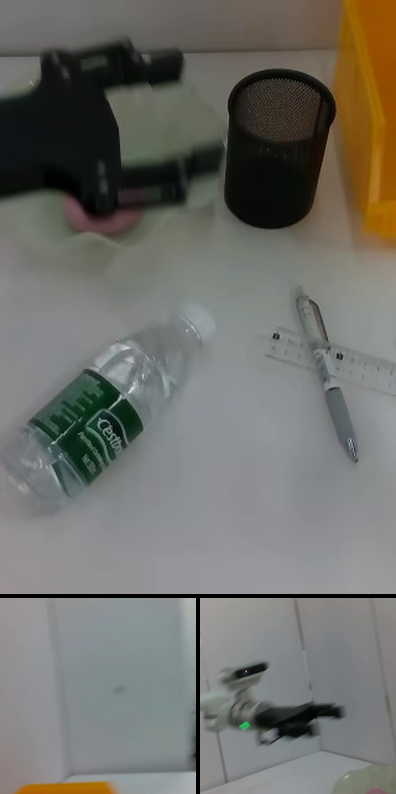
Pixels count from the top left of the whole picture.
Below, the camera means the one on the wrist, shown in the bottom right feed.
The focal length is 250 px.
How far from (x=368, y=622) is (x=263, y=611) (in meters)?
0.429

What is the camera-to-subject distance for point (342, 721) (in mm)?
903

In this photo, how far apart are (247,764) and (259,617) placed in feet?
1.839

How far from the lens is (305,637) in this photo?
1.014 meters

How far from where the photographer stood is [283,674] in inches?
38.92

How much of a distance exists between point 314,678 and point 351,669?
22.0cm

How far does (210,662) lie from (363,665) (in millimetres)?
517

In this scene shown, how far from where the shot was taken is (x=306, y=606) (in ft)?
3.178

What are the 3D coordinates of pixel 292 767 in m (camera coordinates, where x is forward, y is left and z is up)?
(0.904, 0.019, -0.260)

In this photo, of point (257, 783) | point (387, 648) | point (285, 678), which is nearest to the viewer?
point (387, 648)

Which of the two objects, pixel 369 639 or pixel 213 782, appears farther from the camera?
pixel 213 782

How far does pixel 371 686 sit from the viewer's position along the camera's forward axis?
75.4 cm

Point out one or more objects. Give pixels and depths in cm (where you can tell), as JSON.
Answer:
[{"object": "fruit plate", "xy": [378, 779], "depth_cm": 58.1}, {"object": "peach", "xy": [376, 790]}]

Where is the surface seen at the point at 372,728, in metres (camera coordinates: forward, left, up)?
(0.779, -0.233, -0.101)

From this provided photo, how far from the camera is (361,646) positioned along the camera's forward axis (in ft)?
2.495

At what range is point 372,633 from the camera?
28.17 inches

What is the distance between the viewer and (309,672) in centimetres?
103.3
